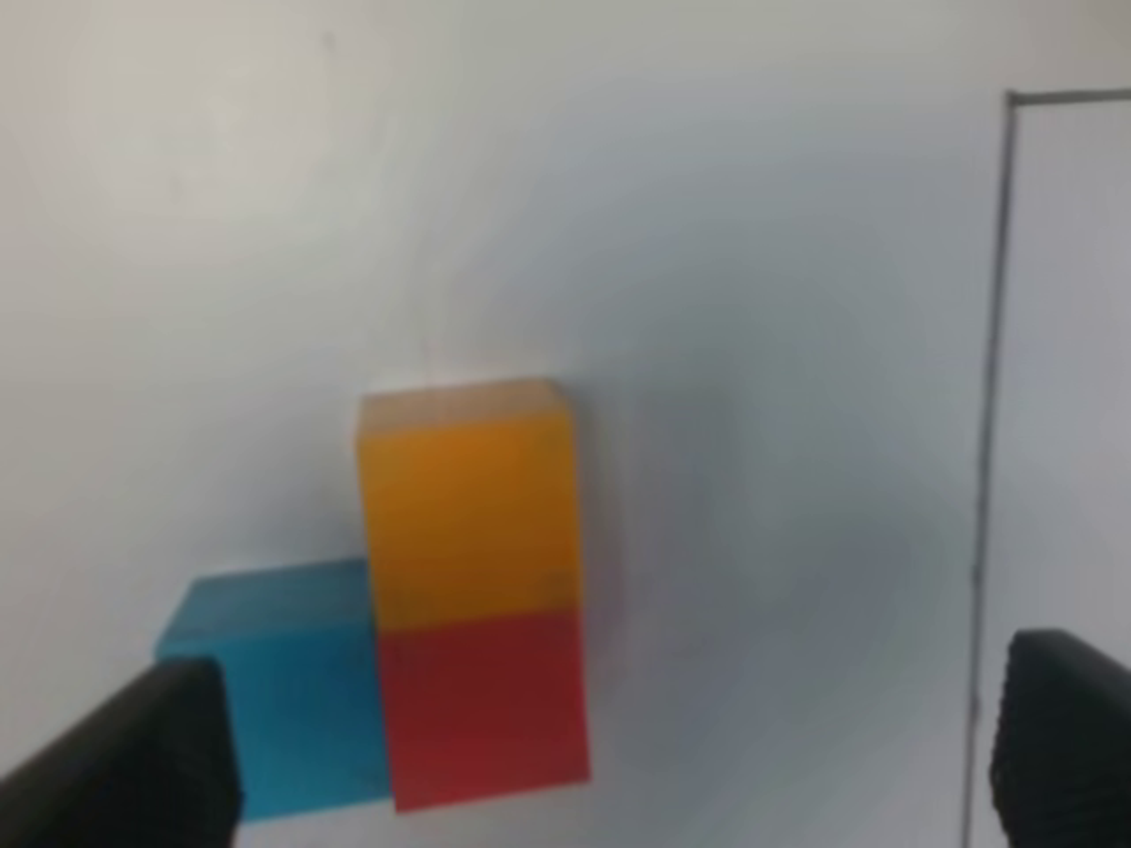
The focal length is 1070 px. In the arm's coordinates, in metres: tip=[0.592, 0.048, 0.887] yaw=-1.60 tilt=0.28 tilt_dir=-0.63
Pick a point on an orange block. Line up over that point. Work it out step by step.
Orange block: at (469, 477)
Spot straight below the gripper: (498, 512)
Gap right in the image ~ -0.006 m
Gap up in the image ~ 0.007 m
Image right, in the arm's axes = (cos(yaw), sin(yaw)) = (cos(-1.60), sin(-1.60)) = (-0.029, -1.000)
Image up, in the arm's axes = (-sin(yaw), cos(yaw)) = (1.000, -0.029)
Move = gap right * image right + gap up * image up = -0.006 * (-0.029, -1.000) + 0.007 * (1.000, -0.029) = (0.007, 0.006) m
Target = tip + move = (0.592, 0.048) + (0.007, 0.006) = (0.599, 0.054) m
Distance to move = sqrt(0.007**2 + 0.006**2) = 0.009 m
Lined up already (within 0.02 m)? 0.009 < 0.02, so yes
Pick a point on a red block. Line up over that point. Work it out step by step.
Red block: at (485, 696)
Spot straight below the gripper: (498, 512)
Gap right in the image ~ -0.003 m
Gap up in the image ~ -0.037 m
Image right, in the arm's axes = (cos(yaw), sin(yaw)) = (cos(-1.60), sin(-1.60)) = (-0.029, -1.000)
Image up, in the arm's axes = (-sin(yaw), cos(yaw)) = (1.000, -0.029)
Move = gap right * image right + gap up * image up = -0.003 * (-0.029, -1.000) + (-0.037) * (1.000, -0.029) = (-0.037, 0.004) m
Target = tip + move = (0.592, 0.048) + (-0.037, 0.004) = (0.555, 0.052) m
Distance to move = sqrt((-0.037)**2 + 0.004**2) = 0.037 m
Lined up already (within 0.02 m)? 0.037 >= 0.02, so no
